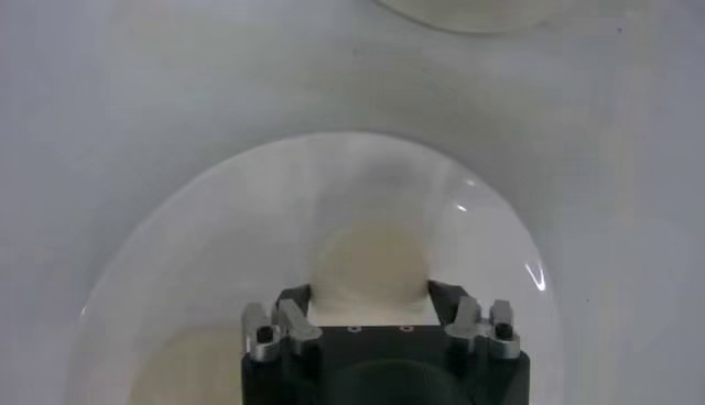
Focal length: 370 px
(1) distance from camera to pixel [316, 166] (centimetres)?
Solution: 23.0 cm
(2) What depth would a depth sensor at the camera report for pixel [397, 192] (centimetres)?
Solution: 24.4 cm
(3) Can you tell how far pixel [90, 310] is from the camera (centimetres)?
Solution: 20.7 cm
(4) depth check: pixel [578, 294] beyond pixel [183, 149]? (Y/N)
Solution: Y
